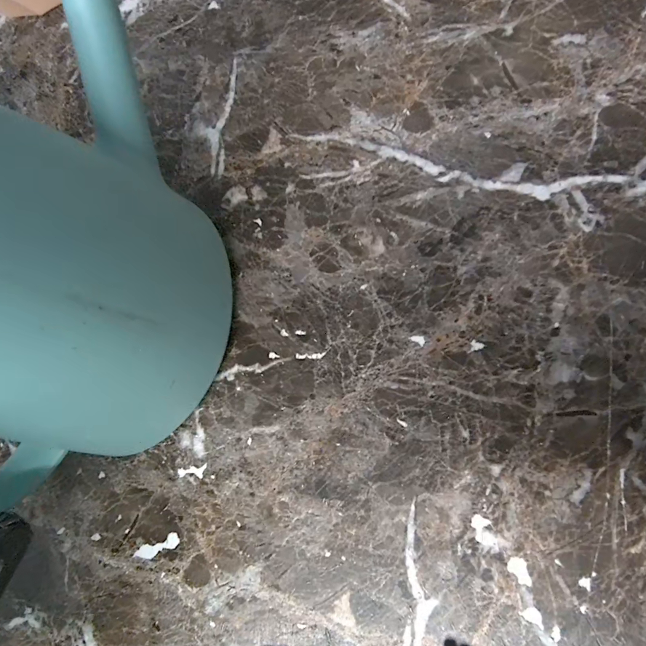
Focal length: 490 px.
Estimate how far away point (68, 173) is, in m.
0.193
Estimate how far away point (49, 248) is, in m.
0.184
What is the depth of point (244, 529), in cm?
26.4
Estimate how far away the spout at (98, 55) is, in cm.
18.5
